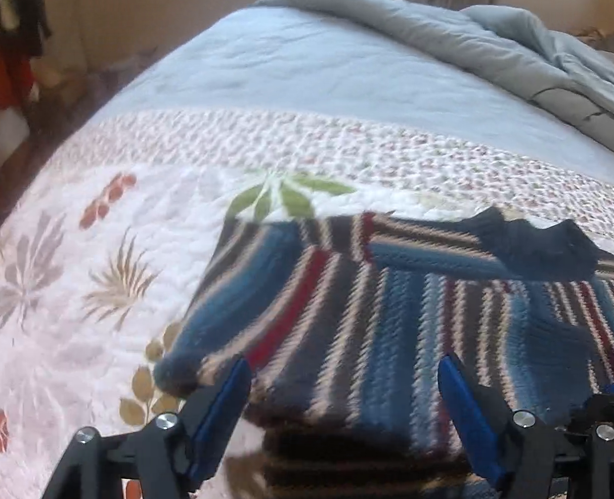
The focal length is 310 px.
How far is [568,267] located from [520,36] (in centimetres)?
82.9

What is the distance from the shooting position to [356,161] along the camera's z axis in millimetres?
370

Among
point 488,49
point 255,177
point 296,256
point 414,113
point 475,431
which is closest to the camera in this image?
point 475,431

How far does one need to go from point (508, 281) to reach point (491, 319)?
5.2 centimetres

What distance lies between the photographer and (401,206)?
1.037 ft

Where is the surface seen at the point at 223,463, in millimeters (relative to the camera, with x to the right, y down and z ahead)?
(-60, 138, 163)

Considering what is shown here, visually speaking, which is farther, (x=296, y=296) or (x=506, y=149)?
(x=506, y=149)

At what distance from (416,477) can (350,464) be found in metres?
0.045

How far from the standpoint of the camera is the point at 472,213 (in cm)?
31.0

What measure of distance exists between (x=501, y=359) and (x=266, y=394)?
6.79 inches

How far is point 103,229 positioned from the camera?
0.956 feet

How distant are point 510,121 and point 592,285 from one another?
392mm

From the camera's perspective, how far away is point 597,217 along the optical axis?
0.308m

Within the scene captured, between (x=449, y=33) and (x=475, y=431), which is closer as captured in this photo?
(x=475, y=431)

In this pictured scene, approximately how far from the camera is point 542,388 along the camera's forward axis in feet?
0.549

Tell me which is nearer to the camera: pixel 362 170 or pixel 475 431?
pixel 475 431

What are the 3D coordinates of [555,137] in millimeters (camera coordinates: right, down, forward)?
(491, -245, 449)

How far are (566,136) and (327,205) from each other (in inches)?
22.92

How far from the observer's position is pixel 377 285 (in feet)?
0.772

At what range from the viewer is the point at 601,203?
0.326m

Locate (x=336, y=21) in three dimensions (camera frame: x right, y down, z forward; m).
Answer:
(0.068, -0.750, 0.812)

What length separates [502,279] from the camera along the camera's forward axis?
243mm

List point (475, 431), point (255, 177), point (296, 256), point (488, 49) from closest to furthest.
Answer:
point (475, 431) < point (296, 256) < point (255, 177) < point (488, 49)
